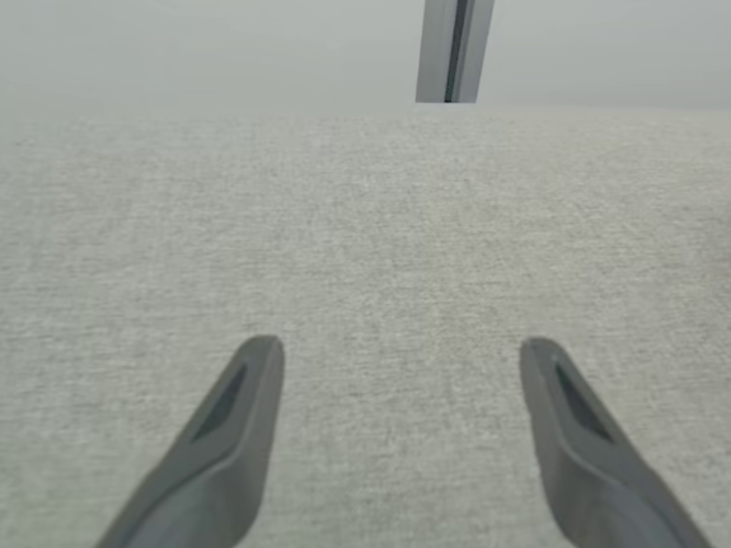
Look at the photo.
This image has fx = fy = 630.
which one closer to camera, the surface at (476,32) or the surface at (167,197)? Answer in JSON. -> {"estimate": "surface at (167,197)"}
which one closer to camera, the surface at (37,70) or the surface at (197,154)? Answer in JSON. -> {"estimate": "surface at (197,154)"}
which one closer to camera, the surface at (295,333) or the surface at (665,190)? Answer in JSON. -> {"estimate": "surface at (295,333)"}
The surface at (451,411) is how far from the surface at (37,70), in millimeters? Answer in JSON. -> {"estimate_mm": 568}
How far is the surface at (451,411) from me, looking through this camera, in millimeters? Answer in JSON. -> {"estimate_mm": 153}
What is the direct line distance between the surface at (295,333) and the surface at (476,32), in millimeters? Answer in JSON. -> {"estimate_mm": 503}
